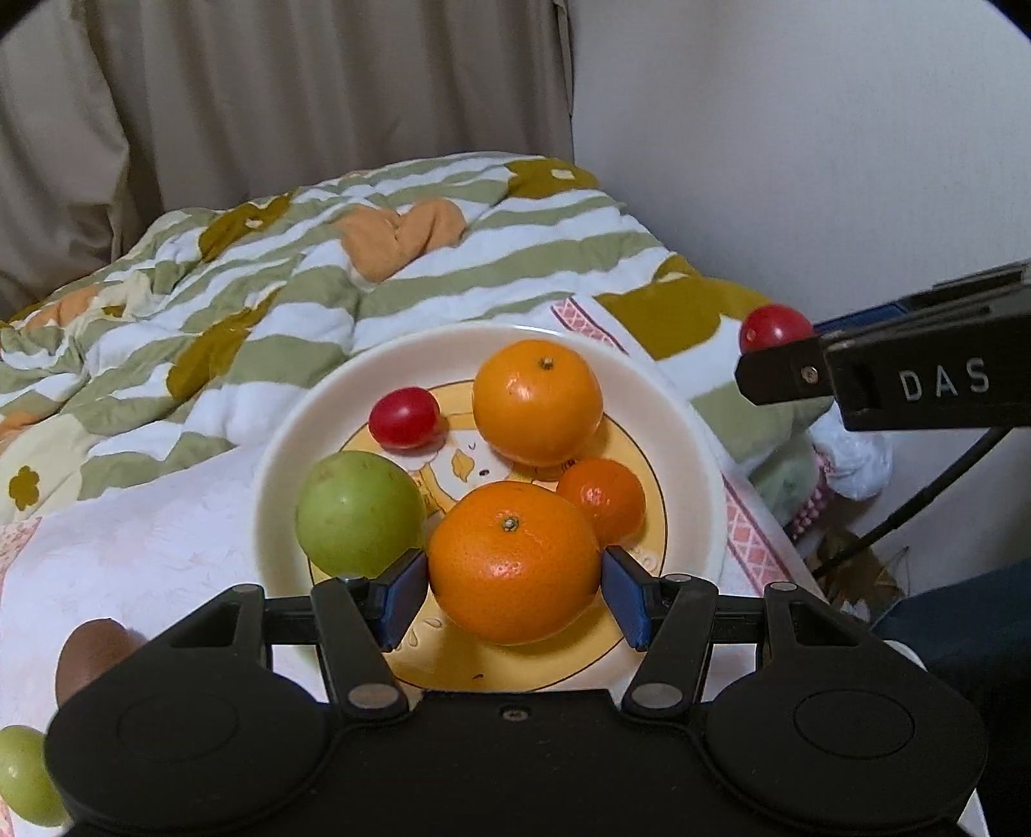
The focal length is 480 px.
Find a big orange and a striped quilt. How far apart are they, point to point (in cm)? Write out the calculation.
Big orange: pixel (513, 556), depth ≈ 13.6 cm
Striped quilt: pixel (177, 355), depth ≈ 56.6 cm
Gap across the image ≈ 51.8 cm
Depth gap = 56.6 − 13.6 = 43.0 cm
Distance = √(gap across the image² + depth gap²) = √(51.8² + 43.0²) = 67.3 cm
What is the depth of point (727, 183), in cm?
67.7
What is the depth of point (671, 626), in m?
0.09
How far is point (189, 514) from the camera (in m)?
0.22
